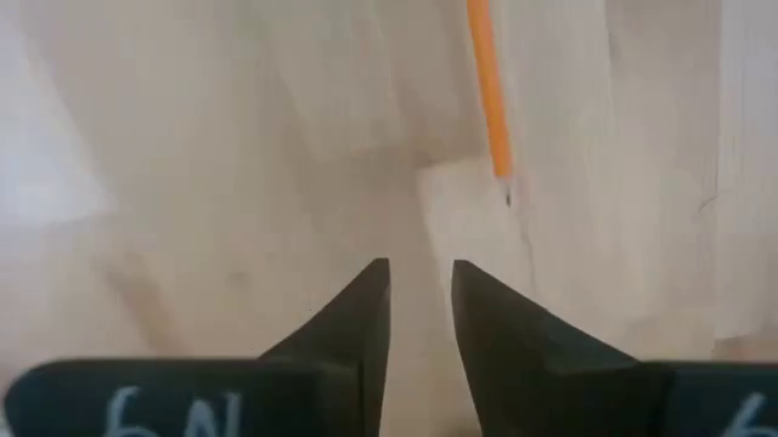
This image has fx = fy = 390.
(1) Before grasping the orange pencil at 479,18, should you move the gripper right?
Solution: Yes.
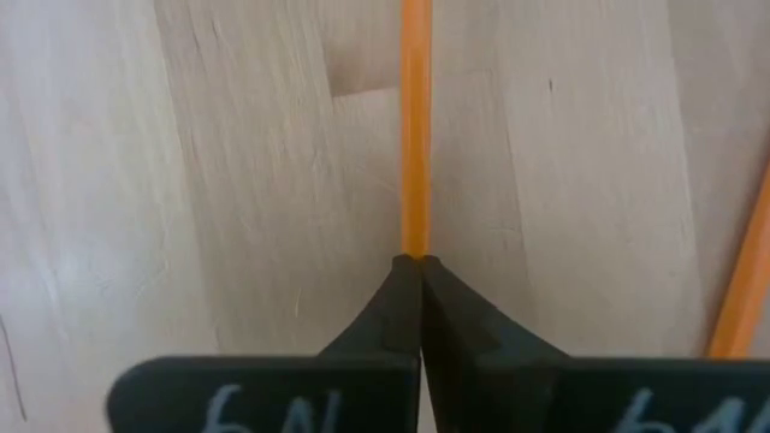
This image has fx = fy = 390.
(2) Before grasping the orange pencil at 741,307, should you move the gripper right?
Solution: Yes.
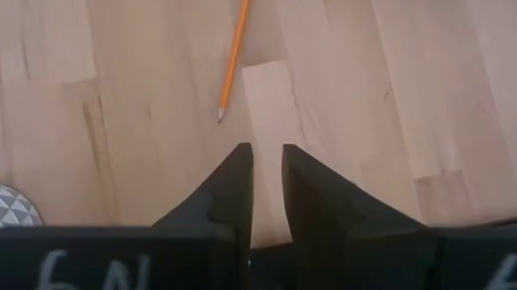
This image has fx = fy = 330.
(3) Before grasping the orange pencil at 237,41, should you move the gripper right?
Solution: No.
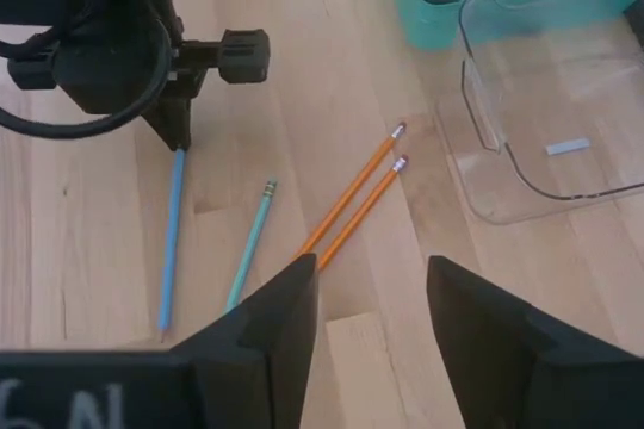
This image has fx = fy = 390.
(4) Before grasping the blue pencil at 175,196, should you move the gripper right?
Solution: No.
